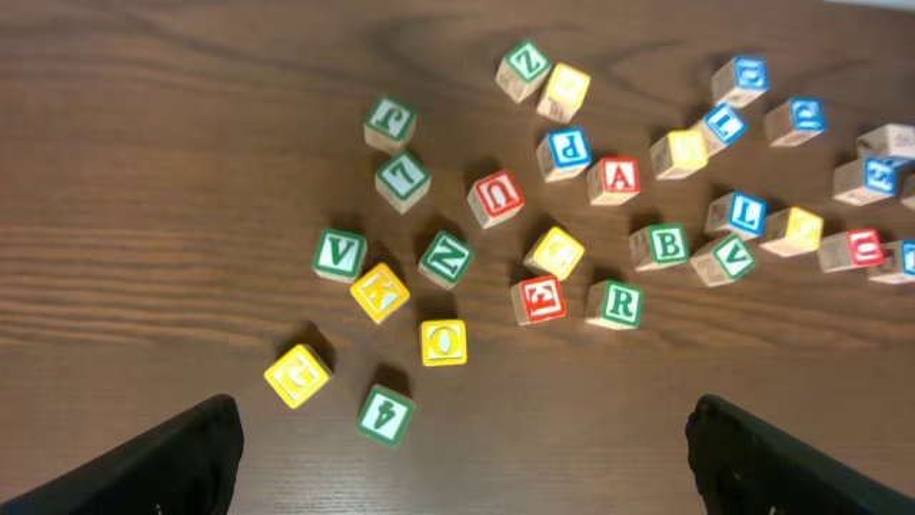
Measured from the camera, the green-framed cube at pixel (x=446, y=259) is 327mm away.
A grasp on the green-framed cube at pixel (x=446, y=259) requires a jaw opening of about 31mm.
